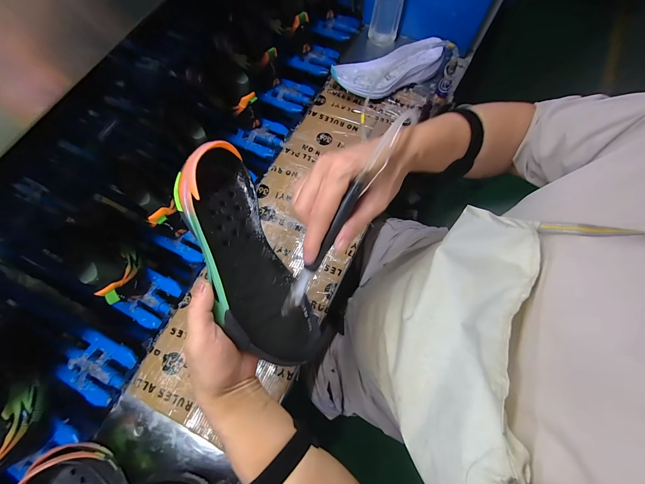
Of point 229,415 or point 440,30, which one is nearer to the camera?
point 229,415

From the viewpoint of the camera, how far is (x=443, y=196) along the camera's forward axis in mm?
626

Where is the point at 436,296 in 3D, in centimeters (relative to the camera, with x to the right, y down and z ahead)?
(12.0, 5.7, 28.8)

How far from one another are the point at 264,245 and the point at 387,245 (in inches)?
13.72

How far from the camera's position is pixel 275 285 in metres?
0.33

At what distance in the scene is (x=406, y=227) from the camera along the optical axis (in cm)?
62.6

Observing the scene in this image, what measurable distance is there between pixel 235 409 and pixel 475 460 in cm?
21.0

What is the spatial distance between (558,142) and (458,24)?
33.49 inches

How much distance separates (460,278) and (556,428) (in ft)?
0.43

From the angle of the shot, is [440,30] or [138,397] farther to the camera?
[440,30]

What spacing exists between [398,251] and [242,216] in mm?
364

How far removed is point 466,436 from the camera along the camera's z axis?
0.21 meters

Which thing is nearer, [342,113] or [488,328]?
[488,328]

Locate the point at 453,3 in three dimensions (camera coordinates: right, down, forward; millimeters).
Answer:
(379, -690, 791)

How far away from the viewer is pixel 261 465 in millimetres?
256

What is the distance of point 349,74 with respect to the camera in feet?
2.04

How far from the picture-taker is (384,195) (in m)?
0.26

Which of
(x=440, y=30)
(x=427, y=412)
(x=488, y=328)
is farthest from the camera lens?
(x=440, y=30)

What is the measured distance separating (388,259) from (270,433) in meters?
0.39

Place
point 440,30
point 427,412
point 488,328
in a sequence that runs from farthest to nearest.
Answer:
1. point 440,30
2. point 427,412
3. point 488,328

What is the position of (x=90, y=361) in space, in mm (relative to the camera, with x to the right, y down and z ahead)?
(-413, 213, 485)

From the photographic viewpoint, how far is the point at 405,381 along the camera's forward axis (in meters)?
0.28

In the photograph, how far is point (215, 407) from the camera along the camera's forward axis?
26.2cm
